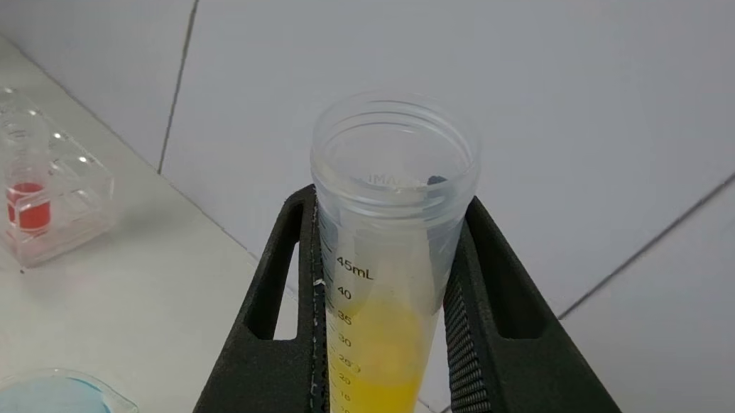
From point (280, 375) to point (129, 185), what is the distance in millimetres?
481

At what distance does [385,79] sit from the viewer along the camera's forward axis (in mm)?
346

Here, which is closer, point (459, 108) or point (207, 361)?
point (459, 108)

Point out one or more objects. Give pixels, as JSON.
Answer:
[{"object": "clear test tube", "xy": [381, 340]}]

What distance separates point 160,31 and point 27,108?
8.10 inches

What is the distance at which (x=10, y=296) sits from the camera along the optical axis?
0.349 meters

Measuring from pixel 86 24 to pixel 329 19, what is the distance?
30.7 cm

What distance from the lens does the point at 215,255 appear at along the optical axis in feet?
1.548

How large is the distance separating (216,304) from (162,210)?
0.421ft

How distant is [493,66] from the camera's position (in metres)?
0.308

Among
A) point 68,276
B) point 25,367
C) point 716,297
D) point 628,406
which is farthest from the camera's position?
point 68,276

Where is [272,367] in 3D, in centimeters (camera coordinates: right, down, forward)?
(-1.6, 2.7, 7.6)

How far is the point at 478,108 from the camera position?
32.2 centimetres

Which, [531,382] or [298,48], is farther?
[298,48]

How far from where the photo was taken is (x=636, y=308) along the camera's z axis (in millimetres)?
324

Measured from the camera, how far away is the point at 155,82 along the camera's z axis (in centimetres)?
46.1

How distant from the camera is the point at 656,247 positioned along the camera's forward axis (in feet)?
0.995

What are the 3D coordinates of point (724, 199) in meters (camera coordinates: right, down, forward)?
(0.206, -0.004, 0.277)
